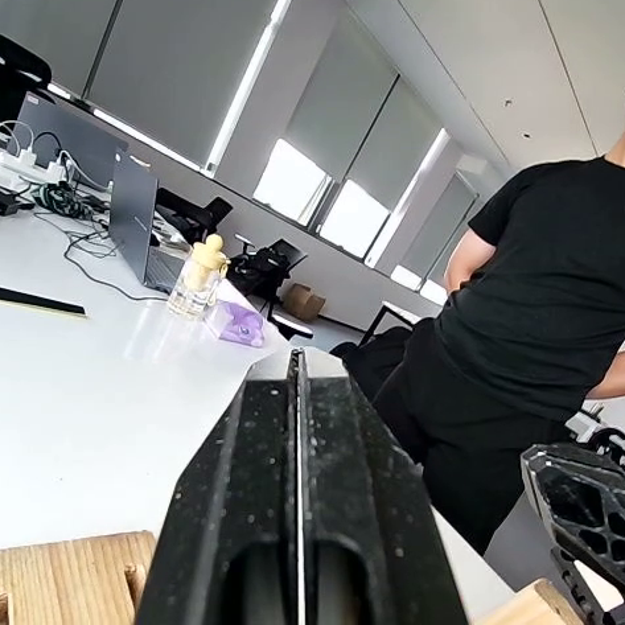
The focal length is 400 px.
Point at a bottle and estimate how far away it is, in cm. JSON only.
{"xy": [204, 268], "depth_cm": 83.6}
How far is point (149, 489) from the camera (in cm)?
40.5
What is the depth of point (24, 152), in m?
1.22
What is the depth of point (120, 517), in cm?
35.9
